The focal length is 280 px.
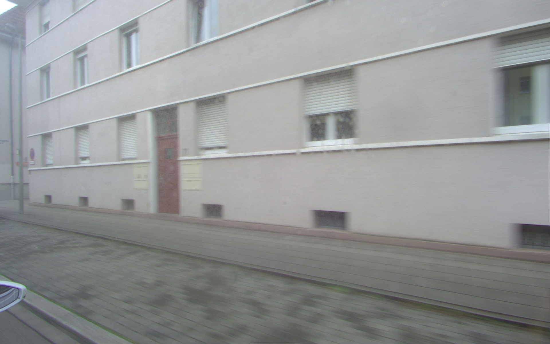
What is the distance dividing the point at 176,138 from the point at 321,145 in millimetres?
4782

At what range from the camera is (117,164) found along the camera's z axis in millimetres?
10138

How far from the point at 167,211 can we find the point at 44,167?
8.96 metres

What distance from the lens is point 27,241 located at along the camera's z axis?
253 inches

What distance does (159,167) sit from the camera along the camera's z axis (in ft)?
30.0

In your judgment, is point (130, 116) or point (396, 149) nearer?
point (396, 149)

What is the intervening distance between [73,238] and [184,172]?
3.05m

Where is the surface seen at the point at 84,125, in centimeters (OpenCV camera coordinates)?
(-791, -206, 1164)

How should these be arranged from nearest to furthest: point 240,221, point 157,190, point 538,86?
1. point 538,86
2. point 240,221
3. point 157,190

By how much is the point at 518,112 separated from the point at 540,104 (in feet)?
1.61

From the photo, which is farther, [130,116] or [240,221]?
[130,116]

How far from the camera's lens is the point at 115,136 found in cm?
1017

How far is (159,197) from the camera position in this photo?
9.16m

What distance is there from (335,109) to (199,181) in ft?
13.9

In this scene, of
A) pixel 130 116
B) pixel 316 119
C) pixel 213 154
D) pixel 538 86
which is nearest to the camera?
pixel 538 86

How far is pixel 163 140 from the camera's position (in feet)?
29.7

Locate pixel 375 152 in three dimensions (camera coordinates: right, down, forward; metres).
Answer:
(1.90, -0.46, 5.37)

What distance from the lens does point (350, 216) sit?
5583 mm

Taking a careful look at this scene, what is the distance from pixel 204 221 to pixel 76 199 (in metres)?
7.54

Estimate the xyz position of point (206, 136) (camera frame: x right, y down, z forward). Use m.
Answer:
(-1.95, -1.11, 7.97)

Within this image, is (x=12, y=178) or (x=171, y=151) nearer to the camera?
(x=171, y=151)

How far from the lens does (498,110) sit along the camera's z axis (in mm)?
4418

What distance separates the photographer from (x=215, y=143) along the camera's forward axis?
776cm
